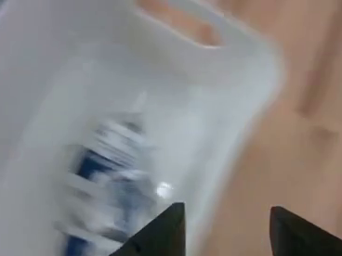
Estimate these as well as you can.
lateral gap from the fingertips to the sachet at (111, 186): Left by 7.0 centimeters
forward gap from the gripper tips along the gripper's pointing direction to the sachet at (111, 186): 8.1 centimeters
